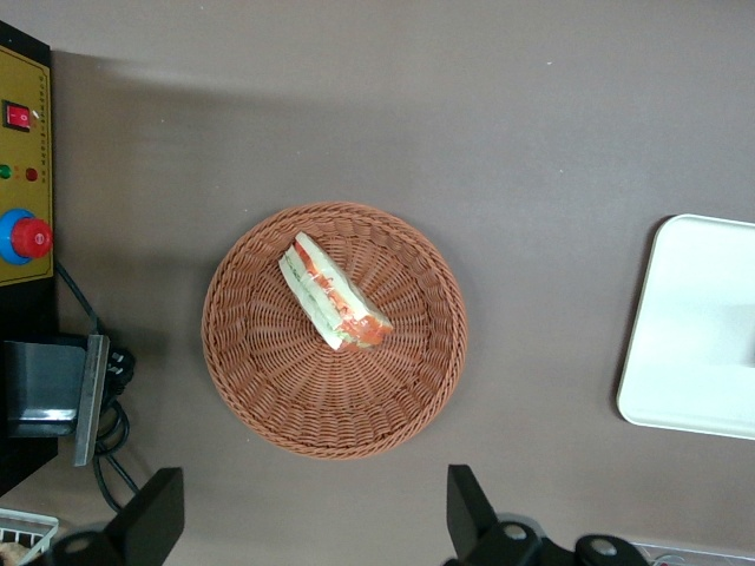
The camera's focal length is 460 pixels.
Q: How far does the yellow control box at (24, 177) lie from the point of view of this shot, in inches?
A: 18 in
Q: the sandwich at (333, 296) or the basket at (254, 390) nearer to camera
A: The sandwich
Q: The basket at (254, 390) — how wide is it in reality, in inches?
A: 11 in
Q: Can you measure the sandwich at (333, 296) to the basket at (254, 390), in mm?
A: 183 mm
